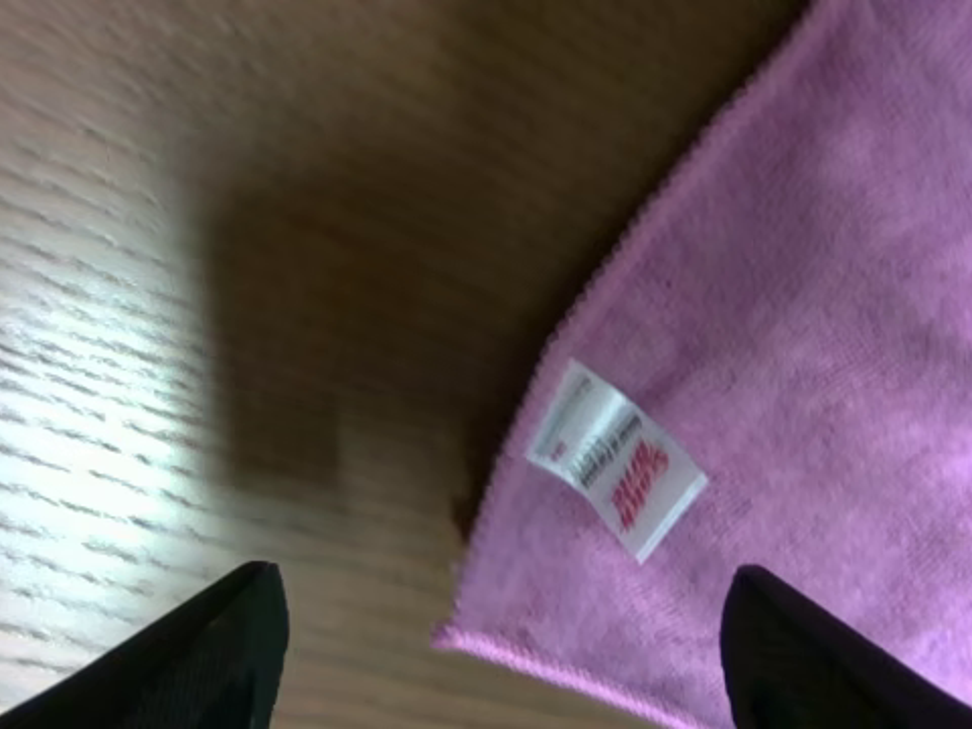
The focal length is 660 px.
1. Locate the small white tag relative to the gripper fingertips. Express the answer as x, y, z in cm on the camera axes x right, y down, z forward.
(2.1, -1.8, 3.4)
